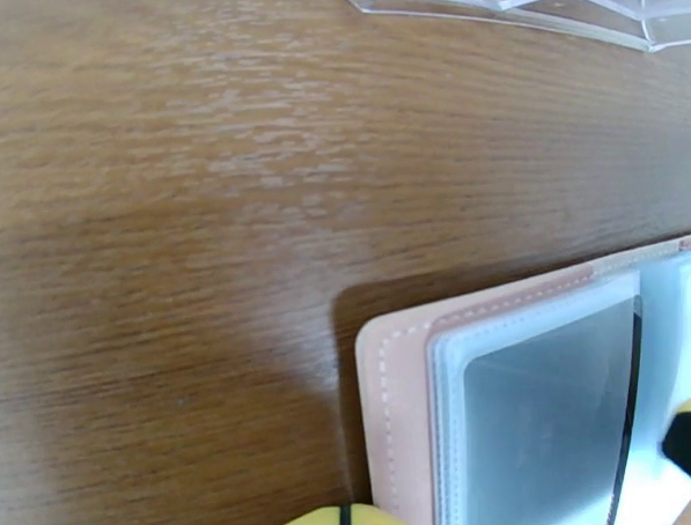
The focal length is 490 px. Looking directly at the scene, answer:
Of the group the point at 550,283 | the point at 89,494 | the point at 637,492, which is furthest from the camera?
the point at 637,492

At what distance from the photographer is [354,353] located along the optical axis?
0.084 metres

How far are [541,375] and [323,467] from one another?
0.049 meters

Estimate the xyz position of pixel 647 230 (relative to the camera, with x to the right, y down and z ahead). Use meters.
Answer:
(0.078, -0.009, 0.108)

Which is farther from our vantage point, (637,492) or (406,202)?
(637,492)

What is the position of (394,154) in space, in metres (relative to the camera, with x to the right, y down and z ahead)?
(0.008, -0.019, 0.083)

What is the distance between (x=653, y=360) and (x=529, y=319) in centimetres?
5.3

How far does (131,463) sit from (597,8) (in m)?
0.142

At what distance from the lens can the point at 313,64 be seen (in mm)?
76

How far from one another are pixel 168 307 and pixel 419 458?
0.174ft

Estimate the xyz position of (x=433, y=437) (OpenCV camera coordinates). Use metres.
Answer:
(0.017, 0.033, 0.087)

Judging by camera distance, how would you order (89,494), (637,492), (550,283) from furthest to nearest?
(637,492), (550,283), (89,494)

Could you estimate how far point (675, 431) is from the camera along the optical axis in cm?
9.6

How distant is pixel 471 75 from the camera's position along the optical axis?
0.283 feet

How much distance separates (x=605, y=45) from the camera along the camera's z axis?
0.321 ft

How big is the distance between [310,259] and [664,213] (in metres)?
0.098

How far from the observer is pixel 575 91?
95mm

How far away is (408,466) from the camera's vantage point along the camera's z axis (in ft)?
0.282

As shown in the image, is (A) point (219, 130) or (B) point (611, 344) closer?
(A) point (219, 130)

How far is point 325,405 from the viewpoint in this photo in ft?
0.273

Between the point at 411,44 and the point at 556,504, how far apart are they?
0.110 metres

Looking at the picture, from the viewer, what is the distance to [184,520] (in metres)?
0.077
